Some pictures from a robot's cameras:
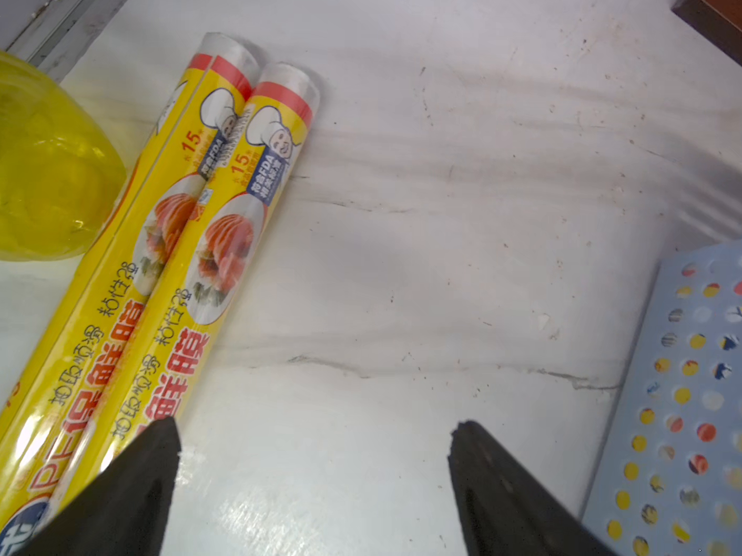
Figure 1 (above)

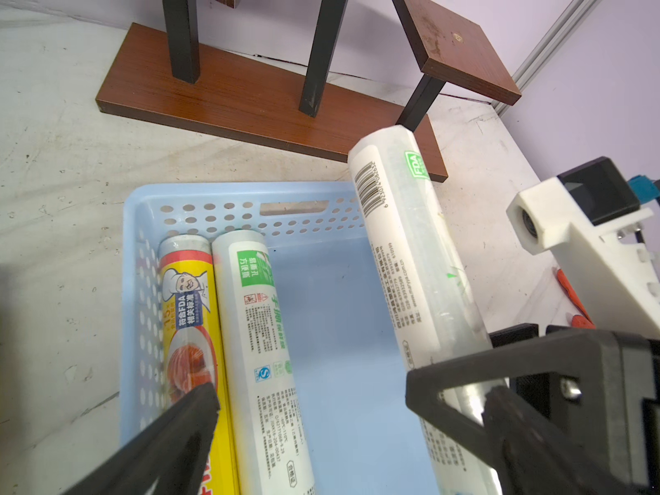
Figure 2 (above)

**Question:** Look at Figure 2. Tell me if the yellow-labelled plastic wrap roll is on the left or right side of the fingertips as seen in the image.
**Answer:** left

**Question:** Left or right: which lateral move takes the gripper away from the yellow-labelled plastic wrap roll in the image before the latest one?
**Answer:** right

